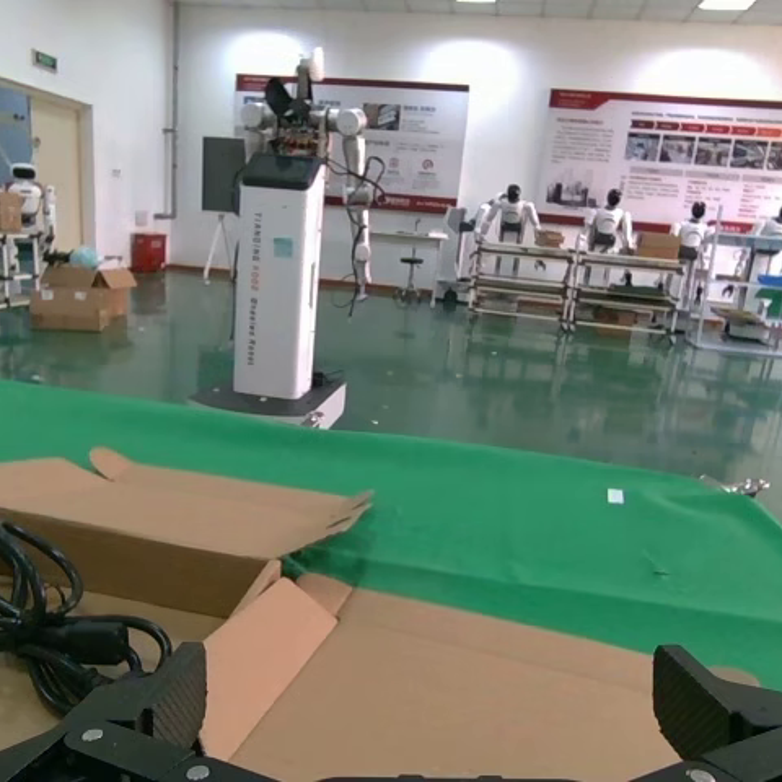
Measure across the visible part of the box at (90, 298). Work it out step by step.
True span: about 72.4 cm
Endpoints: (33, 297), (127, 300)
Span in pixels = sqrt((127 - 33)^2 + (300 - 297)^2) = 94 px
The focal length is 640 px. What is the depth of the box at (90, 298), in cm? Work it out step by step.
Depth = focal length * true span / span in pixels = 640 * 72.4 / 94 = 492.9 cm
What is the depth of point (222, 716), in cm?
30.6
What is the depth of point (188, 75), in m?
6.76
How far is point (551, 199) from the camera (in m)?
6.36
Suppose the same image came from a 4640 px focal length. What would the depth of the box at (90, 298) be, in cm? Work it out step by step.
Depth = focal length * true span / span in pixels = 4640 * 72.4 / 94 = 3573.8 cm
